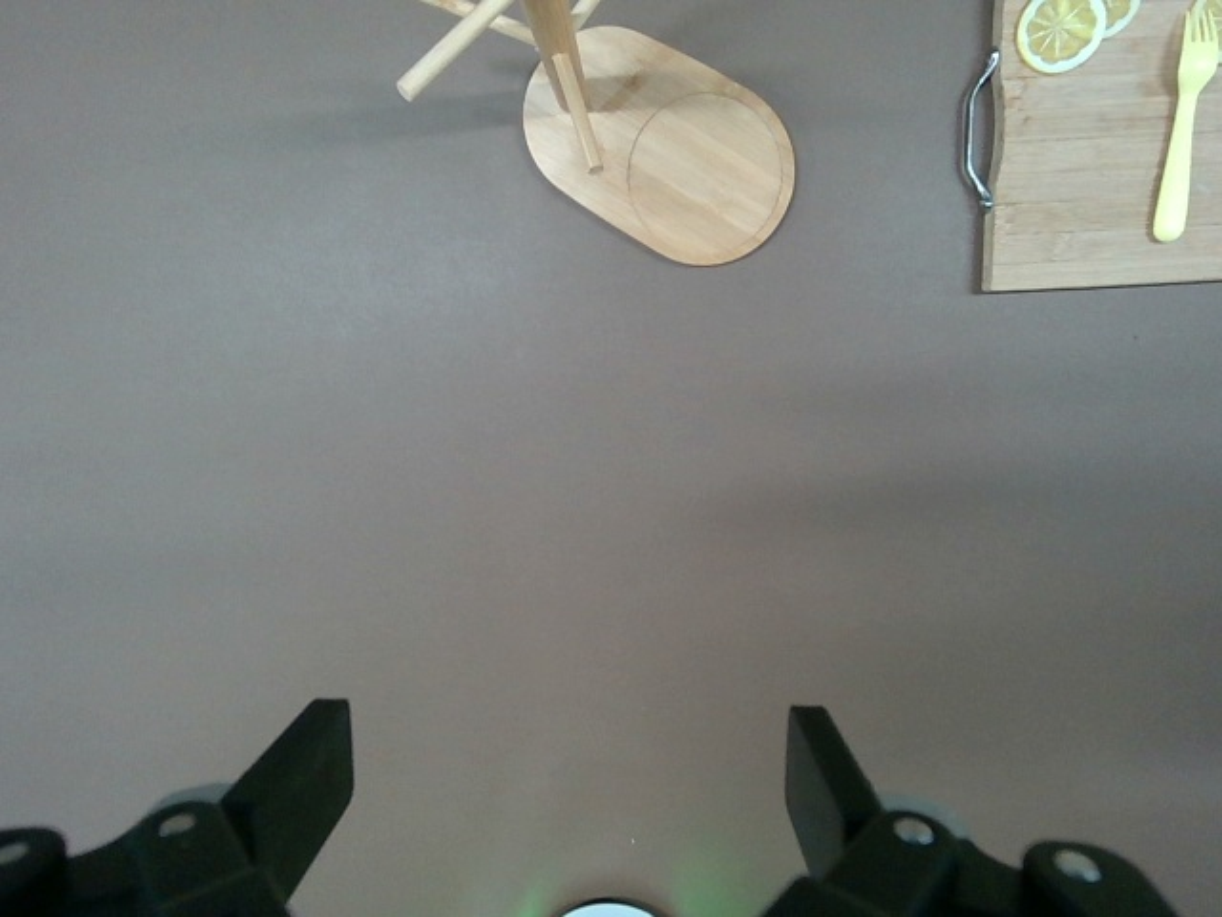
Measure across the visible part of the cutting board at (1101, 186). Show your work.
Physical size ≈ 17.2 cm
Edge pixels: (1101, 46), (1101, 285)
Size in pixels = 285 - 46 = 239 px
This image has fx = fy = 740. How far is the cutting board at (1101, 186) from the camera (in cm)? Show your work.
Distance = focal length × physical size / size in pixels = 740 × 17.2 / 239 = 53.3 cm
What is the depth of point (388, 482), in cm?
62.8
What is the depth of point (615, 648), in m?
0.652
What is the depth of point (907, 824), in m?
0.106
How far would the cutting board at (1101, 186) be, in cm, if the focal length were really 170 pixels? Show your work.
Distance = focal length × physical size / size in pixels = 170 × 17.2 / 239 = 12.2 cm
